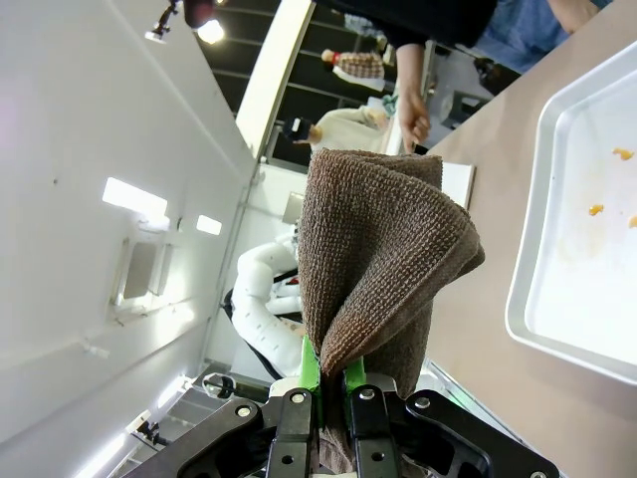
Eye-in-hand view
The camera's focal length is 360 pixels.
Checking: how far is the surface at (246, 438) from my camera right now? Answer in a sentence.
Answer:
The depth of the surface at (246, 438) is 9 cm.
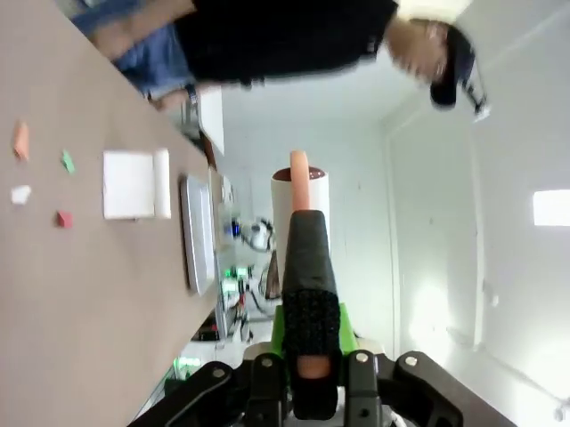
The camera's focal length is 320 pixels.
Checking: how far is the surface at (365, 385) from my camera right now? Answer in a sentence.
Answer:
The depth of the surface at (365, 385) is 8 cm.
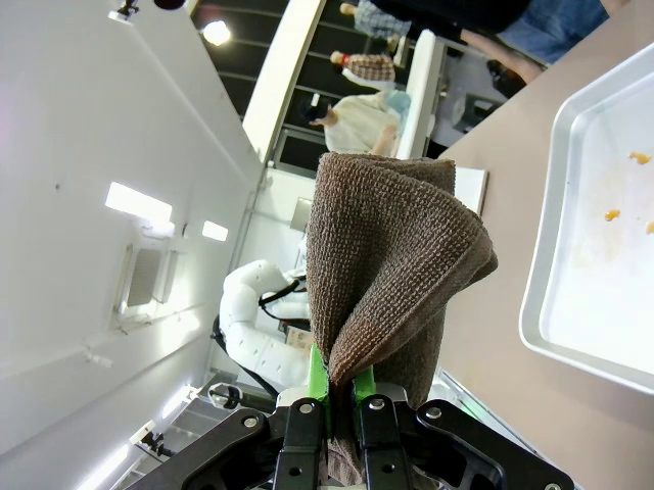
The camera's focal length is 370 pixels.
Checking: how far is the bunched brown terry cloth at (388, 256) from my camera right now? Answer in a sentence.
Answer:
The depth of the bunched brown terry cloth at (388, 256) is 12 cm.
